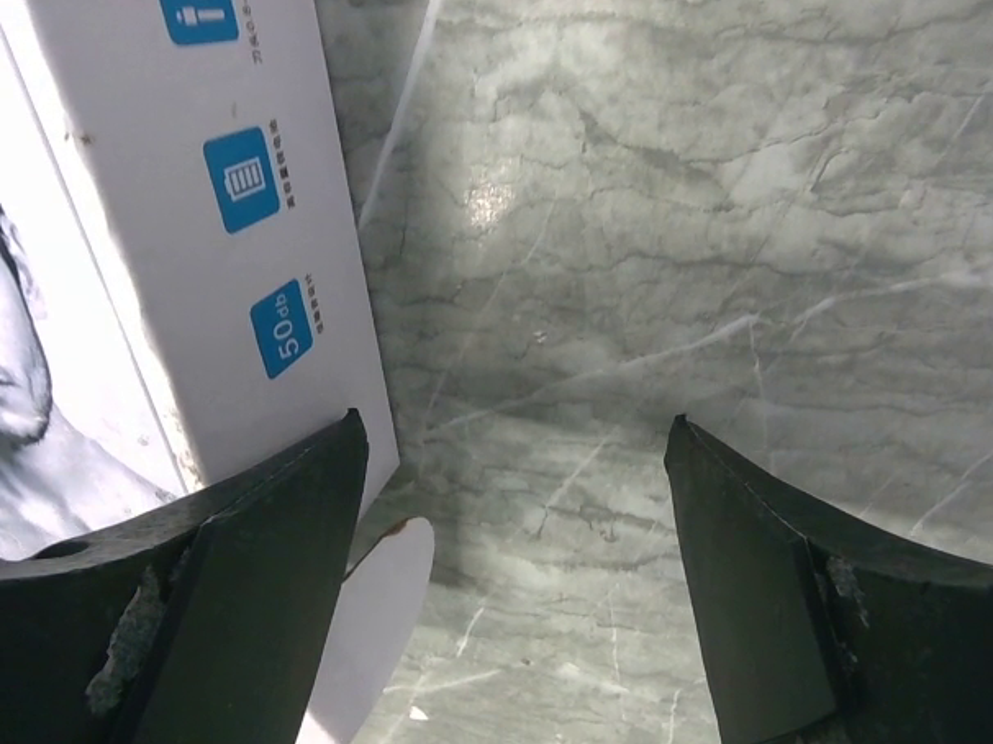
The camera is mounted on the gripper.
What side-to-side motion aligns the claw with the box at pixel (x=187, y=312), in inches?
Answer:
It comes to 2.0 in to the left.
